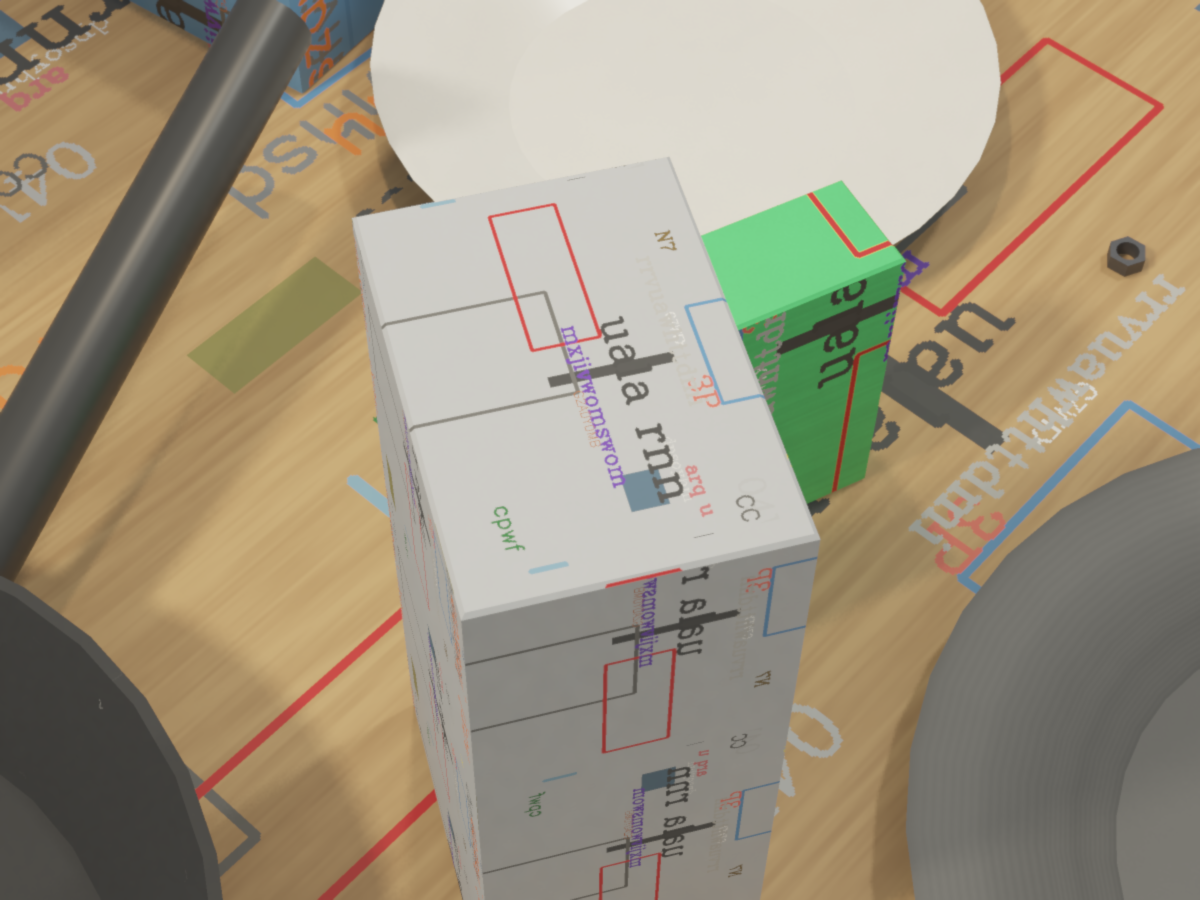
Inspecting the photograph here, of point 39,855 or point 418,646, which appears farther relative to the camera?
point 39,855

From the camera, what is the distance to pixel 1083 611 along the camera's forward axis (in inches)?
20.72

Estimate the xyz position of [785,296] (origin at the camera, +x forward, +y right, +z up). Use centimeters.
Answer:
(48.5, 4.2, 3.4)

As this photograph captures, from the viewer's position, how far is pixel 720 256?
49.1 centimetres

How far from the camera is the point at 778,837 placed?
0.50 m

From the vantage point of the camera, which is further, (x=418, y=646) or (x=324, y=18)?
(x=324, y=18)

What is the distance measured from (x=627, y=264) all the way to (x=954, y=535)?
20.6 centimetres

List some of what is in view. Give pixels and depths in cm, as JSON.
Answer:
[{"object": "nut", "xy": [1128, 249], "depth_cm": 60.7}]

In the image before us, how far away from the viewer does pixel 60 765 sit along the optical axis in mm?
493

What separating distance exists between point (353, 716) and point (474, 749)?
0.16m

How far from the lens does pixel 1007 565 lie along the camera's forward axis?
53.0 cm

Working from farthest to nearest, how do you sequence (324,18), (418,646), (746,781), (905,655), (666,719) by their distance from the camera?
1. (324,18)
2. (905,655)
3. (418,646)
4. (746,781)
5. (666,719)

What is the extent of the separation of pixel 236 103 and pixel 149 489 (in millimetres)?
102

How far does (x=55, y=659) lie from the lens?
1.594ft

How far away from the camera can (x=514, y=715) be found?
361 millimetres

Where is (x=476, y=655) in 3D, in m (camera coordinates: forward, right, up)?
(0.342, -0.020, -0.033)

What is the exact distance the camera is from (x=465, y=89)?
0.63 meters

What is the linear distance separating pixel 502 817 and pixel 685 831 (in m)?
0.04
